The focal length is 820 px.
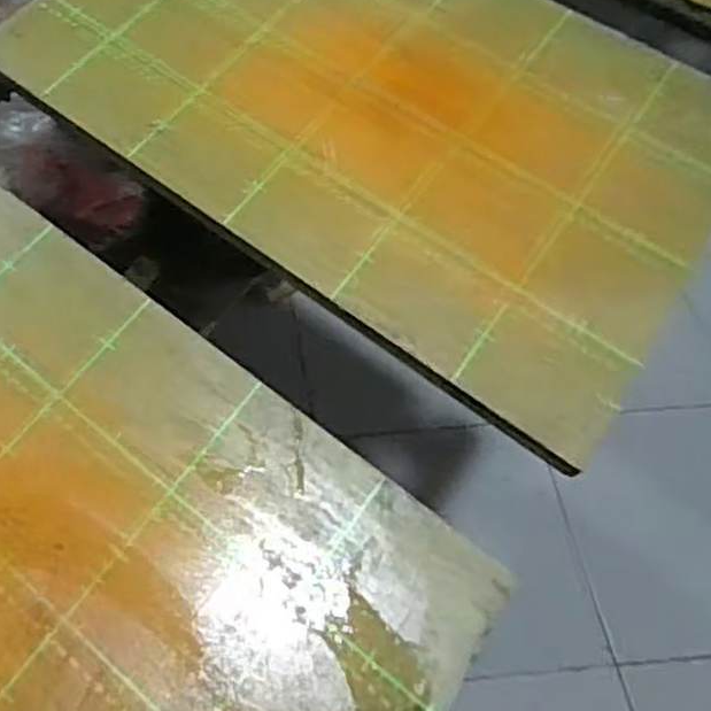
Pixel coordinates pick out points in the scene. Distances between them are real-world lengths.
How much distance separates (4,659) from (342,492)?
0.764 ft

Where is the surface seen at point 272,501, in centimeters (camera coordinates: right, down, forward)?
(-5.8, 9.3, 55.4)

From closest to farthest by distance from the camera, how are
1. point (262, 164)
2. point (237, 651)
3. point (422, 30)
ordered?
point (237, 651) → point (262, 164) → point (422, 30)

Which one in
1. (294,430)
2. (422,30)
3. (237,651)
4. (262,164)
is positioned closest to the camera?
(237,651)

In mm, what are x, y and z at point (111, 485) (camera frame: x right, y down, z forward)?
(-160, 85, 532)

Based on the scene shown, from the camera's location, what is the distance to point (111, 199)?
1.169 m

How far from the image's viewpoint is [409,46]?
0.767 metres

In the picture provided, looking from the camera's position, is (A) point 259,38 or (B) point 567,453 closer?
(B) point 567,453

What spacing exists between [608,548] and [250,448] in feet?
3.621

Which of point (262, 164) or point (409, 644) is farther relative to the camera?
point (262, 164)

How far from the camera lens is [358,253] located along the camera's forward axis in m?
0.652

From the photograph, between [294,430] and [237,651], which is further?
[294,430]

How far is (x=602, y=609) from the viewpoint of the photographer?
1.540 m

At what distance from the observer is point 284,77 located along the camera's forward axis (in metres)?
0.717

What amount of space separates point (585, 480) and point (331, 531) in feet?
3.506

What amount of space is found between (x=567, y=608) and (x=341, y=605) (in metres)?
1.103

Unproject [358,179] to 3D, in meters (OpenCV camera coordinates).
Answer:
(0.000, -0.147, 0.688)

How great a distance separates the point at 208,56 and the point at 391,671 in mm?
504

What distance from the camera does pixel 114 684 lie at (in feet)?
1.606

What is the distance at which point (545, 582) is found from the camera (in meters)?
1.582

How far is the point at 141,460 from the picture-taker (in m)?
0.543

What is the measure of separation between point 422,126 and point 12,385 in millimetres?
411

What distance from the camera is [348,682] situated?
524mm
